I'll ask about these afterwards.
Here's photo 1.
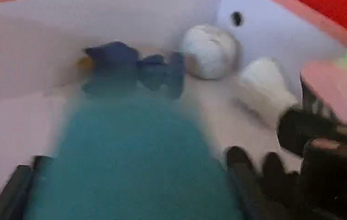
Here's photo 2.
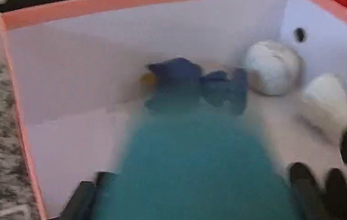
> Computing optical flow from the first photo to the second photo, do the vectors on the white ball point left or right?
right
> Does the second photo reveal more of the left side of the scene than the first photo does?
yes
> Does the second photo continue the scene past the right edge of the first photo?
no
